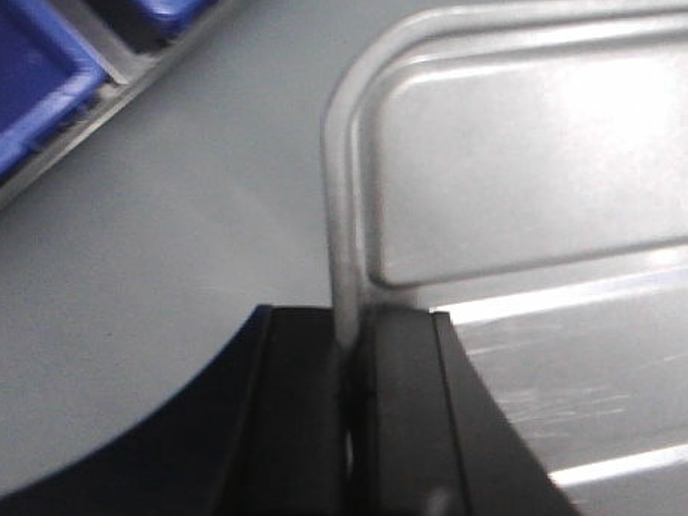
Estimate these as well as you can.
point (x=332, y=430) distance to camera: 87 millimetres.
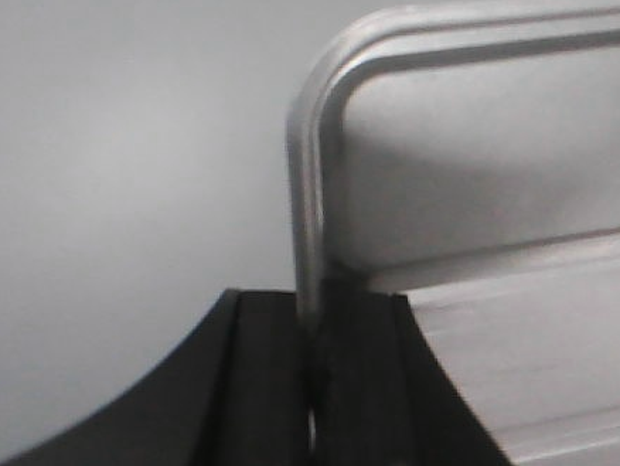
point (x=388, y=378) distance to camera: 94 millimetres.
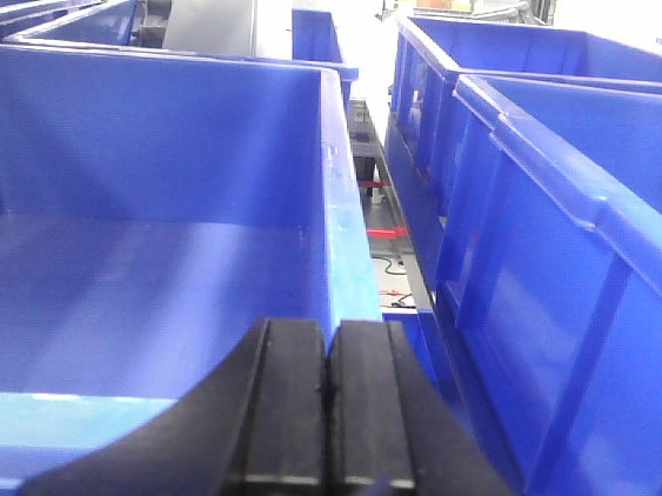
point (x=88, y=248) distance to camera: 503 millimetres.
